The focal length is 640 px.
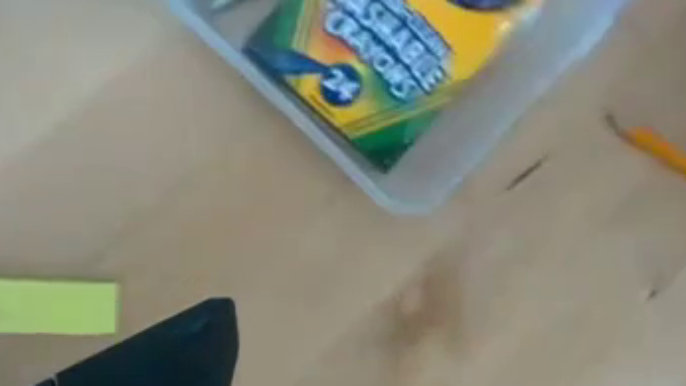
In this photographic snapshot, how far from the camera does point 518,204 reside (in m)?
0.29

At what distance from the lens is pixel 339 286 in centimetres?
27.9

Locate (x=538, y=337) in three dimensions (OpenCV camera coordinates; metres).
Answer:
(0.093, 0.068, 0.292)

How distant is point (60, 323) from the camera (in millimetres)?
261

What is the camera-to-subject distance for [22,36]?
260 mm

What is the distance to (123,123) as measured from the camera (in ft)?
0.87

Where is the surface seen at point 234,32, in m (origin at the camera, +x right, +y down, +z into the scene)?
(-0.043, -0.064, 0.266)

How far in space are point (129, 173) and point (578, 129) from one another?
19.8 cm

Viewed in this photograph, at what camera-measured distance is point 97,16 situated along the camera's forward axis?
0.863 feet

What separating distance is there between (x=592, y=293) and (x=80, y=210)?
22.9 centimetres

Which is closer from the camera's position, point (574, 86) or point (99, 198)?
point (99, 198)

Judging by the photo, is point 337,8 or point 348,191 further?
point 348,191

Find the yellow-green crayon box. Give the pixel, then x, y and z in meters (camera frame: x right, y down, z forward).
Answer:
[400, 6], at (0.022, -0.069, 0.240)

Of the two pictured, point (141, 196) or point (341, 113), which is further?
point (141, 196)

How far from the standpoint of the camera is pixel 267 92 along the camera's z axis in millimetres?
243

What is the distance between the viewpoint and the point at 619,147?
0.29 m

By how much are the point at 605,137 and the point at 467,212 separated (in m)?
0.08

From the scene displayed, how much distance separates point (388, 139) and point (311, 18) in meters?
0.05

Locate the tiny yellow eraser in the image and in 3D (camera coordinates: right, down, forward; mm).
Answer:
(42, 307), at (-117, 45, 260)
